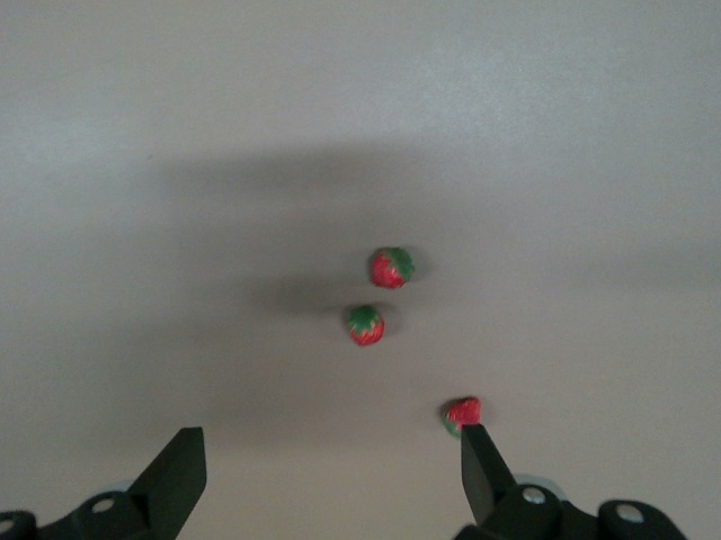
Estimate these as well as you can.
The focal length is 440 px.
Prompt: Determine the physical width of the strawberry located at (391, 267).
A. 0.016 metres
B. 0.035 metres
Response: B

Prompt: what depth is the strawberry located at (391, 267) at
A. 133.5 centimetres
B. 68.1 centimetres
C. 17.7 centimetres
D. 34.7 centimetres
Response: D

